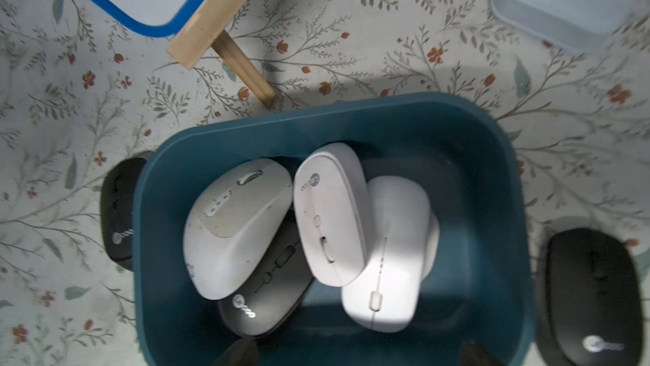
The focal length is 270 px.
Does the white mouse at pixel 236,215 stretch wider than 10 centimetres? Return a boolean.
false

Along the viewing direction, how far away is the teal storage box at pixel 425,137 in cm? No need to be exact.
The estimated depth of the teal storage box at pixel 425,137 from the camera is 20 centimetres.

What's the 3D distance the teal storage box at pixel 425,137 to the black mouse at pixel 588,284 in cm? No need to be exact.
The direct distance between the teal storage box at pixel 425,137 and the black mouse at pixel 588,284 works out to 14 centimetres.

